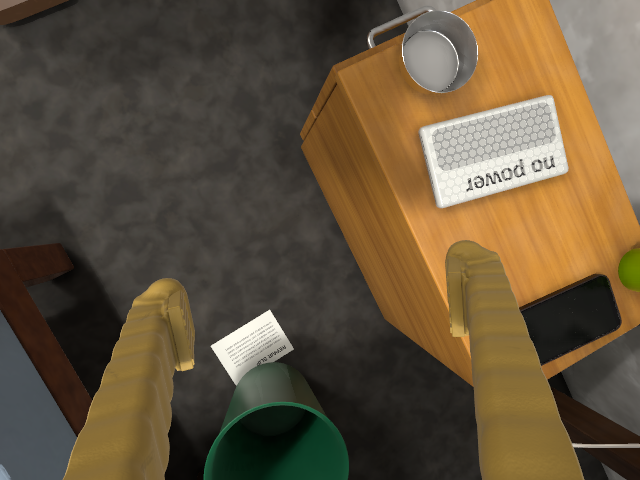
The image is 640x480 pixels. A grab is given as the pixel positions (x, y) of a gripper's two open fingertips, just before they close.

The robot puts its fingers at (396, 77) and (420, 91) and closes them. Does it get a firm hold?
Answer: No

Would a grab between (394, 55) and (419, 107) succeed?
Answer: Yes

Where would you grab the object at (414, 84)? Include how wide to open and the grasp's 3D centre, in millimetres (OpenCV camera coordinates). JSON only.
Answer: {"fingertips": [[399, 94], [418, 75]], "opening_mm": 31, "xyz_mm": [99, -173, 457]}

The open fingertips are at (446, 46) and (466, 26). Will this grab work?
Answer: Yes

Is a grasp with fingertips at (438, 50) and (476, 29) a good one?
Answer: Yes

